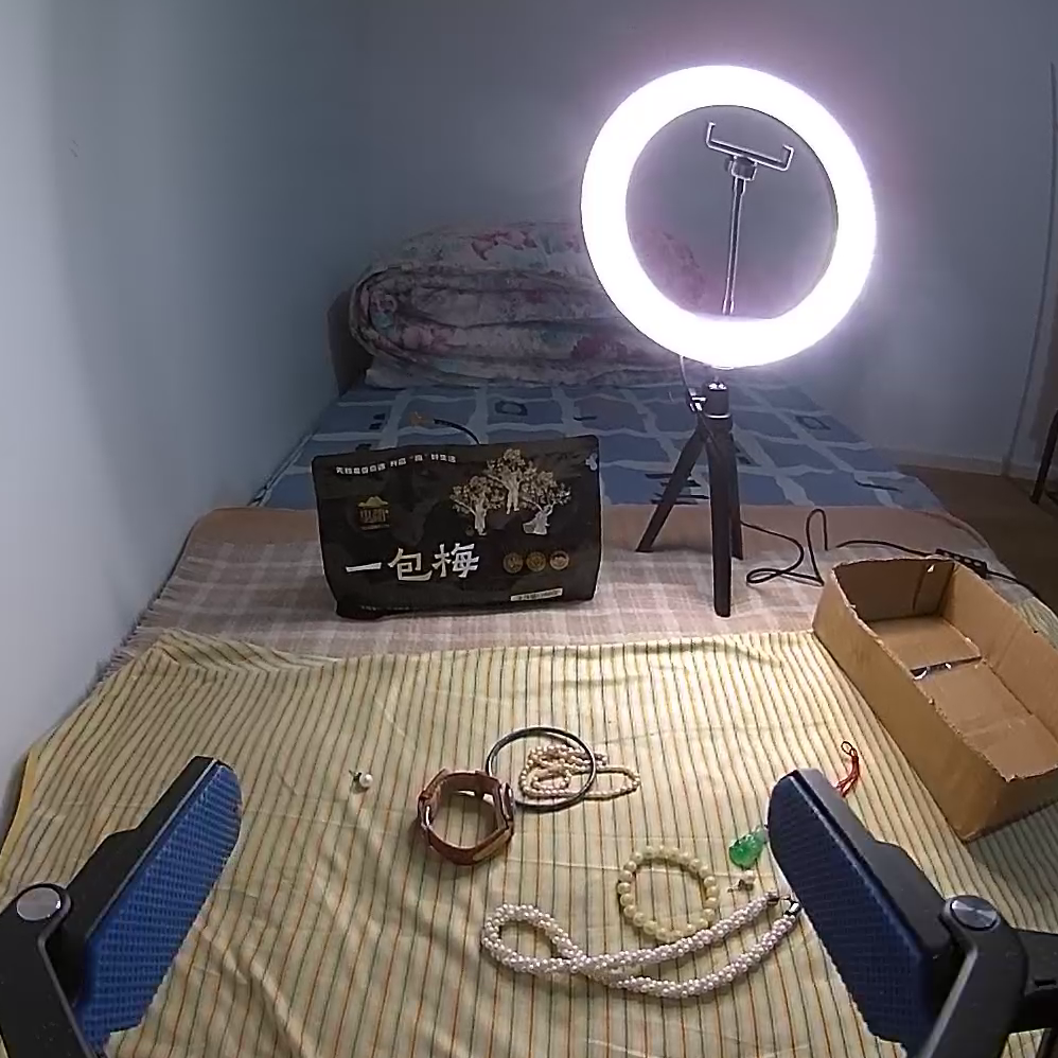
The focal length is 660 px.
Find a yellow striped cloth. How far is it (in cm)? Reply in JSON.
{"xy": [385, 1027], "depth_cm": 26.5}
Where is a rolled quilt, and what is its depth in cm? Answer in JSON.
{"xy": [492, 306], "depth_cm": 120.4}
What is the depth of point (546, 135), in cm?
140.5
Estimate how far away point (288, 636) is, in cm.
54.2
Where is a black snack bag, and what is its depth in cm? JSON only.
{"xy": [460, 536], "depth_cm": 54.9}
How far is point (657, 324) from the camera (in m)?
0.488
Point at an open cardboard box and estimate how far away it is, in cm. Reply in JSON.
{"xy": [968, 706], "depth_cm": 42.9}
